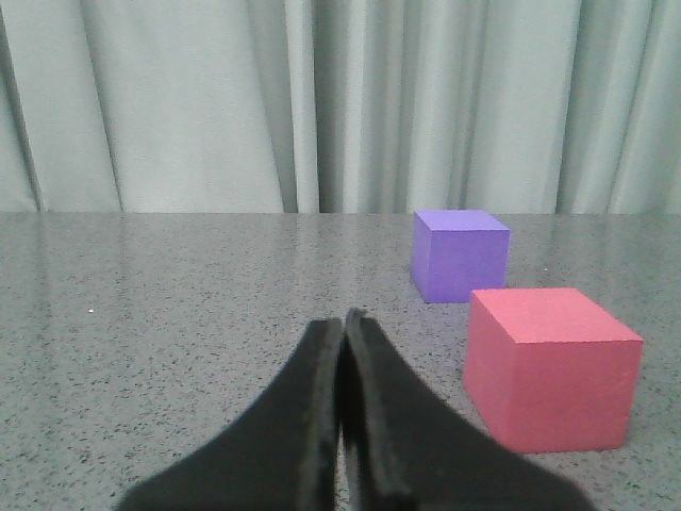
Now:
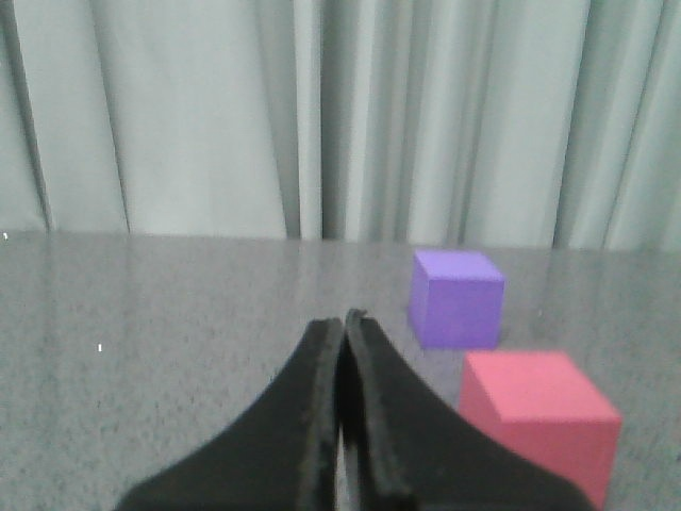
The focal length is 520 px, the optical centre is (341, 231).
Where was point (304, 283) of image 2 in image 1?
[303, 250]
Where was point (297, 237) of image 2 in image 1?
[294, 211]
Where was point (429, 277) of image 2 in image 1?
[431, 229]
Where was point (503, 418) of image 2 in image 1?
[517, 340]
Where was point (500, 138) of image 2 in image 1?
[498, 103]
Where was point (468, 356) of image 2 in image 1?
[476, 289]
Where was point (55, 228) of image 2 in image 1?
[46, 208]
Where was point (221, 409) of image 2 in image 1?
[220, 361]
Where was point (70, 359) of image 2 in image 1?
[61, 322]
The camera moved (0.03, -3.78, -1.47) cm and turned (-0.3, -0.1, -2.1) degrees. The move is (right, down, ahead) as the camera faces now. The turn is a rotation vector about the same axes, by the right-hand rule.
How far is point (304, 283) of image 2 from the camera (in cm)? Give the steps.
Match in image 1: (303, 250)
Lens distortion: small
Without the rotation = (303, 250) rotated by (0.3, 0.1, 2.1) degrees = (303, 246)
Parallax in y = 246 - 283 = -37 px
Pixels from centre = 246 - 231 = 15 px
Depth = (focal length * move down - pixels from centre * move ahead) / parallax = (520 * (-3.78) - 15 * (-1.47)) / (-37) = (-1965.6 - (-22.05)) / (-37) = -1943.55 / (-37) = 52.5 cm
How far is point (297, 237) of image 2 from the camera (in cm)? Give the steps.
Match in image 1: (294, 211)
Lens distortion: small
Without the rotation = (294, 211) rotated by (0.3, 0.1, 2.1) degrees = (296, 207)
Parallax in y = 207 - 237 = -30 px
Pixels from centre = 207 - 231 = -24 px
Depth = (focal length * move down - pixels from centre * move ahead) / parallax = (520 * (-3.78) - (-24) * (-1.47)) / (-30) = (-1965.6 - 35.28) / (-30) = -2000.88 / (-30) = 66.7 cm
